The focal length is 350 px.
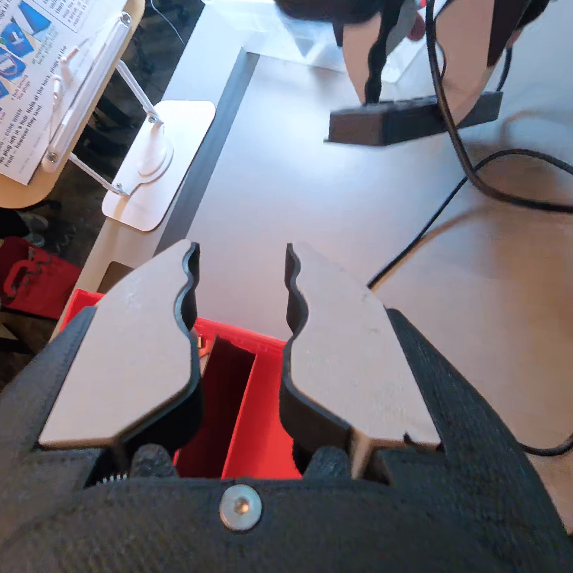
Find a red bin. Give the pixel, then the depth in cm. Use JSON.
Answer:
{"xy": [250, 407], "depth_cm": 35.4}

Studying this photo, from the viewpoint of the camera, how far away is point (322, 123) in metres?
0.417

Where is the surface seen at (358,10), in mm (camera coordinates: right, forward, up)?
(23, 117, 94)

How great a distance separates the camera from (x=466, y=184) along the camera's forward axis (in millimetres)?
330

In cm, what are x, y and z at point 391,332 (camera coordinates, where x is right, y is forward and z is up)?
(2.4, 9.0, -1.1)

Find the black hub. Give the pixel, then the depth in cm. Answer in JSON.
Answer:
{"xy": [407, 120], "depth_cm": 21.8}

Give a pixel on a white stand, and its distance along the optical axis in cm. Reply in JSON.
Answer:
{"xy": [160, 160], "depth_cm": 51.6}

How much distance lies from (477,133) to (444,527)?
0.366 metres

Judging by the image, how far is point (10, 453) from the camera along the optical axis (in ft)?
0.181

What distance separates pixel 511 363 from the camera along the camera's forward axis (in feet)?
0.927

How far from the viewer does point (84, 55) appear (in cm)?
37.0

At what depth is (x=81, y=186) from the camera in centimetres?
194.9

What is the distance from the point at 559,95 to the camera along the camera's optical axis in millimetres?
319

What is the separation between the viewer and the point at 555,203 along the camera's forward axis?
0.297 metres

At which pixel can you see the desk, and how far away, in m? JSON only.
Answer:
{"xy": [322, 214], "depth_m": 0.383}

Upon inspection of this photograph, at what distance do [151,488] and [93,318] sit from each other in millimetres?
49

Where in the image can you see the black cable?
(465,164)

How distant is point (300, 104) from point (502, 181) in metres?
0.251

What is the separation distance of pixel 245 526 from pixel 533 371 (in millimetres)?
286
